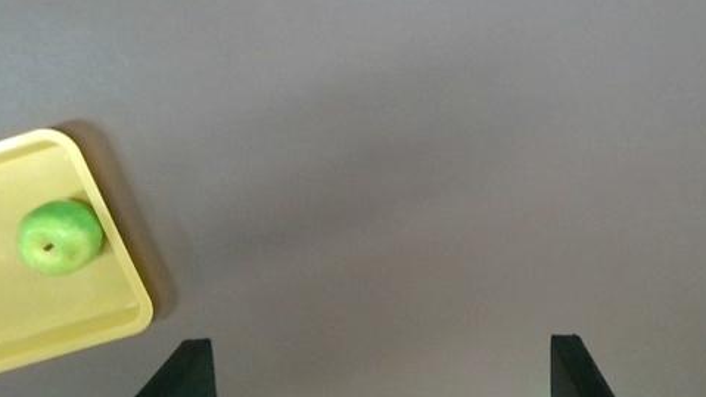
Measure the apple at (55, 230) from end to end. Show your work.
Real size ≈ 7.7 cm
Edge pixels: (42, 205), (74, 268)
Apparent size = √((74 − 42)² + (268 − 205)²) = 71 px
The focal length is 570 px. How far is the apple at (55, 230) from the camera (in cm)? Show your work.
Distance = focal length × real size / apparent size = 570 × 7.7 / 71 = 61.8 cm
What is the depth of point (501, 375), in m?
0.733
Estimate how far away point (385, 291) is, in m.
0.701
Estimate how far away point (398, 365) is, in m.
0.729
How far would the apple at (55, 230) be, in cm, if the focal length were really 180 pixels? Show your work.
Distance = focal length × real size / apparent size = 180 × 7.7 / 71 = 19.5 cm
